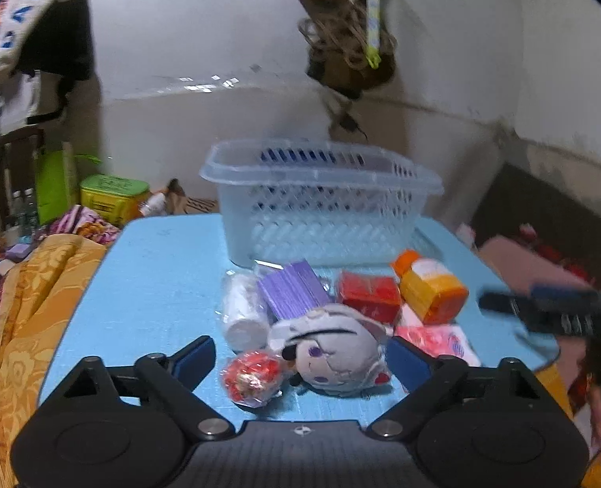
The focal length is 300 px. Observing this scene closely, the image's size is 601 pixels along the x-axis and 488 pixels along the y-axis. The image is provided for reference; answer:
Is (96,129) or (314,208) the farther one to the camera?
(96,129)

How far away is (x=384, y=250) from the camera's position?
0.362 metres

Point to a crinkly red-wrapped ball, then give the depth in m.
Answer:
(250, 377), 0.180 m

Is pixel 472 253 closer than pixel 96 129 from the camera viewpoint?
Yes

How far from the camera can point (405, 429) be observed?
54mm

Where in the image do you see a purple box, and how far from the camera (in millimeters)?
(292, 287), 238 millimeters

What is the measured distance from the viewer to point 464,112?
3.421 ft

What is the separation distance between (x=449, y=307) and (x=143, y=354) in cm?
27.7

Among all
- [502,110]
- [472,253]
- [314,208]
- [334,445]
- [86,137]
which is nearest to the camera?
[334,445]

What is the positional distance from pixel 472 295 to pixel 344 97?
34.80 inches

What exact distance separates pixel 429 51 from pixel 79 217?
4.656ft

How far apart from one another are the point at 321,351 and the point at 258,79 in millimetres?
1011

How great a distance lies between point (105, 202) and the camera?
882 mm

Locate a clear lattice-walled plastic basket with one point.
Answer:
(320, 213)

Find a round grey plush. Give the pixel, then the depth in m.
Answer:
(331, 349), 0.180 m

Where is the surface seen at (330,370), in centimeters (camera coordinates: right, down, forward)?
(2.0, 8.4, 18.2)

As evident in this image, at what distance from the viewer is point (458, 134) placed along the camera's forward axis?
109.2cm

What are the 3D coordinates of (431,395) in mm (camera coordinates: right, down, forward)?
(36, 41, 67)

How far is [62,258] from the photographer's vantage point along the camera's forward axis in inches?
25.57

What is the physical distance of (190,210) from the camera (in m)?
1.074

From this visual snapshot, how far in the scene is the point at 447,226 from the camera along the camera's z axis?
51.70 inches
